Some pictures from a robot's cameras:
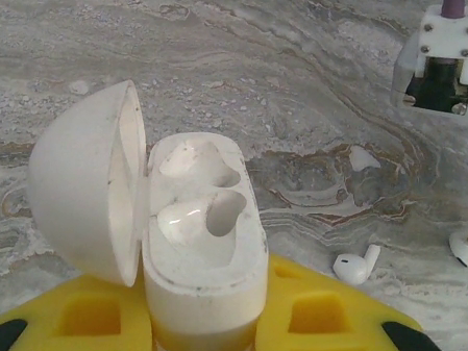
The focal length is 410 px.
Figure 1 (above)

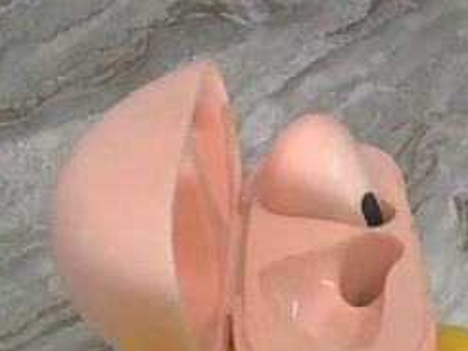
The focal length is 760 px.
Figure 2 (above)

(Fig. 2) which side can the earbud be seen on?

Right.

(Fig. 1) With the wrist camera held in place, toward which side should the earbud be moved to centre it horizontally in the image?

Left.

